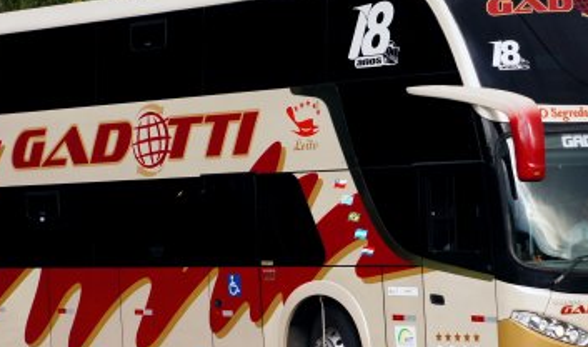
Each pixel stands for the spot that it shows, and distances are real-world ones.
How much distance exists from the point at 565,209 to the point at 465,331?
4.29ft

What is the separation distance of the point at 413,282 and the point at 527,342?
1296 mm

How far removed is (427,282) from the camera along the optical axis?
685 inches

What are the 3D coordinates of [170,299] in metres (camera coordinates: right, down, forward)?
(-1.19, 1.21, 19.77)

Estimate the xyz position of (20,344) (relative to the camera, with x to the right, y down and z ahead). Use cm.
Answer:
(-288, 180, 2162)

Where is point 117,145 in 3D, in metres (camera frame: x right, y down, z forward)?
(-1.74, -0.27, 20.23)

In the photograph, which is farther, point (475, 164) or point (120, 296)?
point (120, 296)

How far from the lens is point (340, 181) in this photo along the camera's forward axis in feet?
59.4

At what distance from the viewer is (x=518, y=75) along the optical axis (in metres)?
17.1

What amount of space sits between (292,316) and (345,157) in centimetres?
159

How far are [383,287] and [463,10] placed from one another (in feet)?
8.18

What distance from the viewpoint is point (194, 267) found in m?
19.5

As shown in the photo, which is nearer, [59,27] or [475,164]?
[475,164]

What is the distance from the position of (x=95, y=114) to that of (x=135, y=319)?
2089 mm

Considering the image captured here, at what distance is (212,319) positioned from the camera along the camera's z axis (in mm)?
19295

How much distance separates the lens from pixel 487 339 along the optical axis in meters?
16.9

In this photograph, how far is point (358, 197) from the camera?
58.9 feet

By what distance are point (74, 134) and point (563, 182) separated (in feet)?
19.2

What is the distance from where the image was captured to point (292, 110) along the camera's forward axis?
60.6ft

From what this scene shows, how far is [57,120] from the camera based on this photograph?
2092 cm
